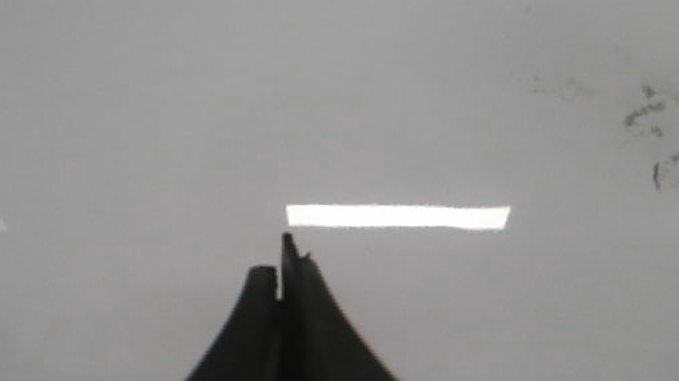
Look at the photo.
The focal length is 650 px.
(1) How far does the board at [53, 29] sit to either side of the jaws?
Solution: 5.7 inches to the left
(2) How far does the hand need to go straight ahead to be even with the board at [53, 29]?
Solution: 12.5 inches
